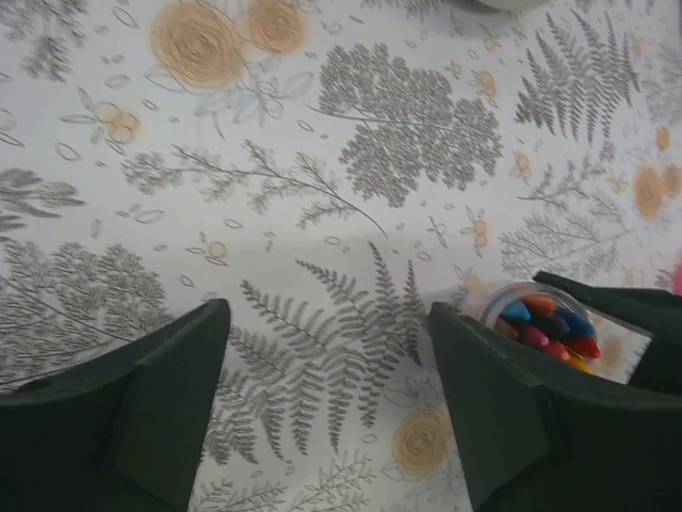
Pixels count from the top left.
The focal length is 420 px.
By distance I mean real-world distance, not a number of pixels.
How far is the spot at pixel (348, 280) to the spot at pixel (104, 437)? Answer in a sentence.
Measured point to point, the spot at pixel (348, 280) and the spot at pixel (104, 437) are 15.7 centimetres apart.
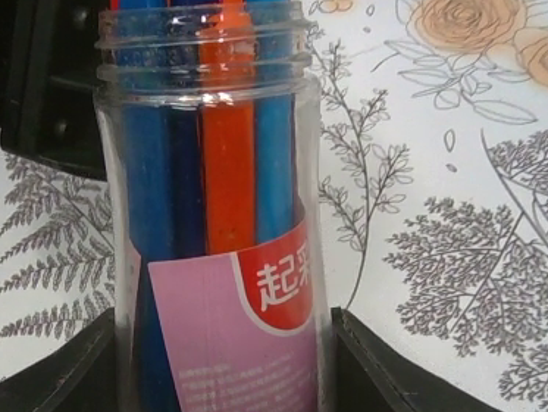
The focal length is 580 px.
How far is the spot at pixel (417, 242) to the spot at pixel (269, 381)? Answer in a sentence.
Measured point to point, the spot at pixel (417, 242) and the spot at pixel (269, 381) are 8.5 centimetres apart.
